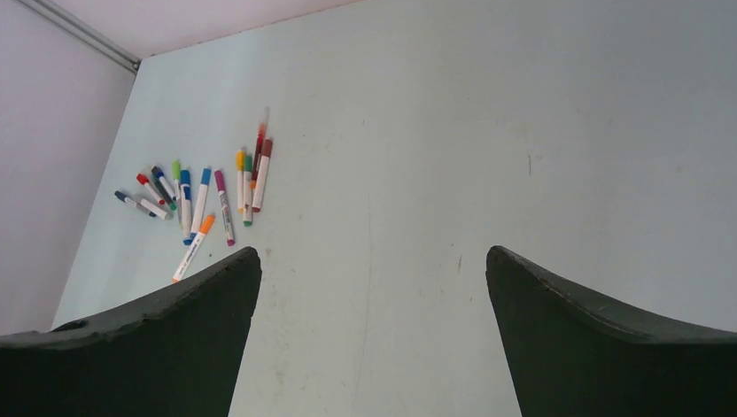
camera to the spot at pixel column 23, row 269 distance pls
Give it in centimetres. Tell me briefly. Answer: The camera is 76.5 cm from the spot at pixel column 23, row 269.
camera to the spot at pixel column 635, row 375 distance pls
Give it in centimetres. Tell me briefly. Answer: The camera is 6.3 cm from the spot at pixel column 635, row 375.
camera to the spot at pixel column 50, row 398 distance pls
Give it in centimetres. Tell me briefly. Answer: The camera is 5.7 cm from the spot at pixel column 50, row 398.
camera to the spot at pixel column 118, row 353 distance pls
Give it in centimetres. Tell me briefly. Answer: The camera is 6.8 cm from the spot at pixel column 118, row 353.
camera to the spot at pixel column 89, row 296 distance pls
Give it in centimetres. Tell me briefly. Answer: The camera is 71.9 cm from the spot at pixel column 89, row 296.
